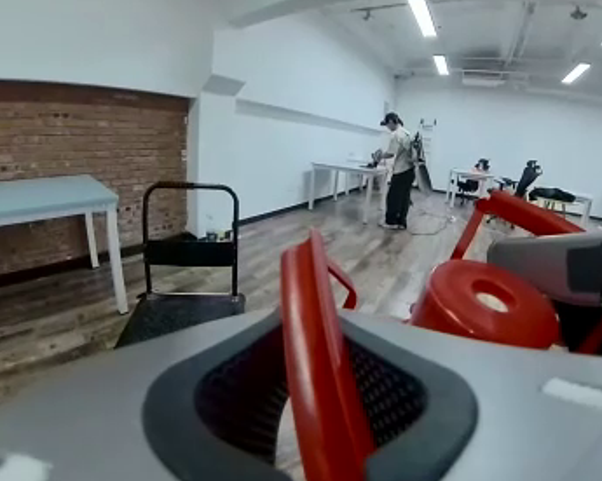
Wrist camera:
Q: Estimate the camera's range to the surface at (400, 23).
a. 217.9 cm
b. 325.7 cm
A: b
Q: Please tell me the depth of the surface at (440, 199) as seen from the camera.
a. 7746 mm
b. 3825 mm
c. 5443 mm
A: c
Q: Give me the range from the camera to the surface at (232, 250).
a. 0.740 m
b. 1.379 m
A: b
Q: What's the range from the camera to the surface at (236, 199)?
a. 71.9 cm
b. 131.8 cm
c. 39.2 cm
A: b
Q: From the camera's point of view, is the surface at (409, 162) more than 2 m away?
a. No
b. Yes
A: b
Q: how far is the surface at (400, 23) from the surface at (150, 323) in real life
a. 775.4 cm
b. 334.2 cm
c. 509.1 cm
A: c
